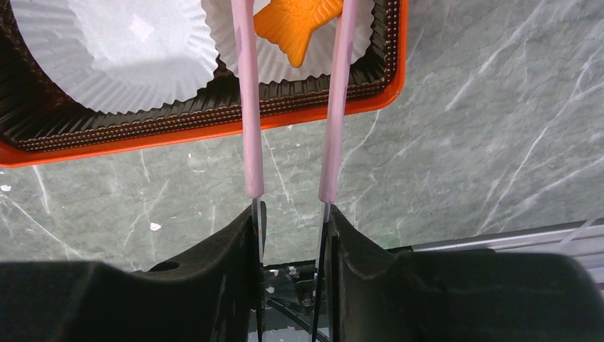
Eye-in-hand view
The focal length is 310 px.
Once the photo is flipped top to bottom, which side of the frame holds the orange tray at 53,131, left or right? left
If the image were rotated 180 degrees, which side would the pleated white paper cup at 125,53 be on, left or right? right
